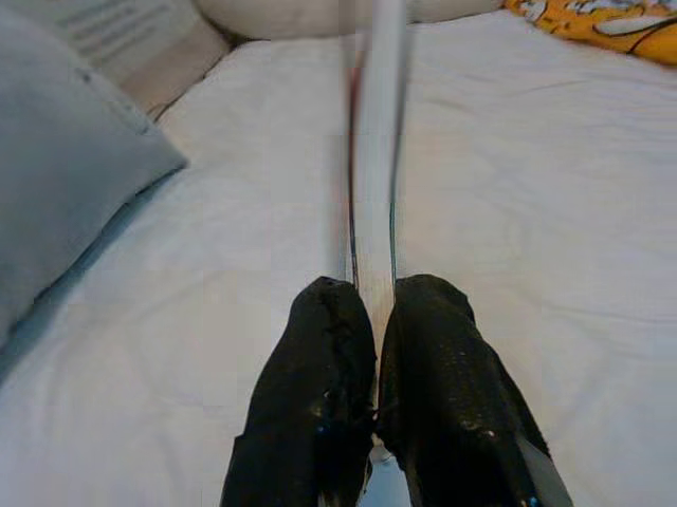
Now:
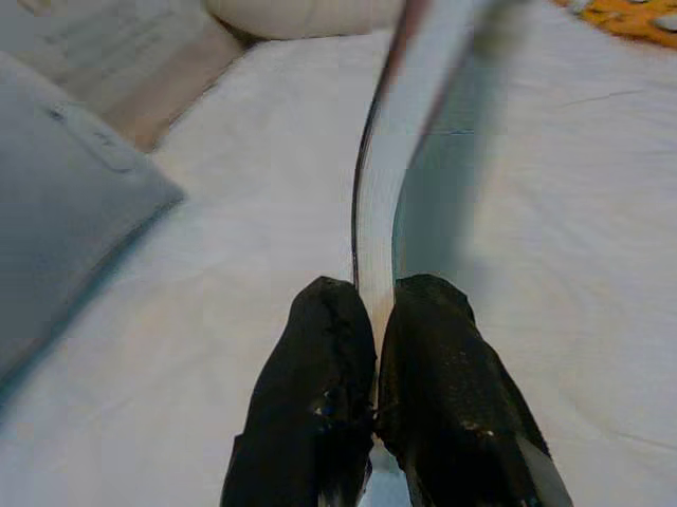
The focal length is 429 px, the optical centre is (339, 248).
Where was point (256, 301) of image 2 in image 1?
[265, 235]
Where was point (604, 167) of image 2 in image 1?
[551, 136]
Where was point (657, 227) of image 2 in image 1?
[590, 177]
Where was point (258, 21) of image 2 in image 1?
[244, 21]
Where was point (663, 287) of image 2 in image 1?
[593, 216]
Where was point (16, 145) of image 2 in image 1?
[57, 98]
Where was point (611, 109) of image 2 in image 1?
[559, 95]
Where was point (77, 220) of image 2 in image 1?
[105, 168]
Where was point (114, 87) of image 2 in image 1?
[117, 70]
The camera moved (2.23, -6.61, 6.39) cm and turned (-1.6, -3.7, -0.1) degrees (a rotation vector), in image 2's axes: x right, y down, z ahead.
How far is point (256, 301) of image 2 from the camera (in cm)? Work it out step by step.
Match in image 1: (265, 235)
Lens distortion: small
With the camera's turn undone = (265, 235) rotated by (1.6, 3.7, 0.1) degrees = (293, 223)
Parallax in y = 223 - 301 = -78 px
Pixels from centre = 223 - 248 = -25 px
Depth = (focal length * move down - pixels from centre * move ahead) / parallax = (429 * (-6.61) - (-25) * 6.39) / (-78) = (-2835.69 - (-159.75)) / (-78) = -2675.94 / (-78) = 34.3 cm
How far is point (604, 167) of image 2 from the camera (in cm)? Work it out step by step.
Match in image 1: (551, 136)
Lens distortion: small
With the camera's turn undone = (551, 136) rotated by (1.6, 3.7, 0.1) degrees = (589, 119)
Parallax in y = 119 - 167 = -48 px
Pixels from centre = 119 - 248 = -129 px
Depth = (focal length * move down - pixels from centre * move ahead) / parallax = (429 * (-6.61) - (-129) * 6.39) / (-48) = (-2835.69 - (-824.31)) / (-48) = -2011.38 / (-48) = 41.9 cm
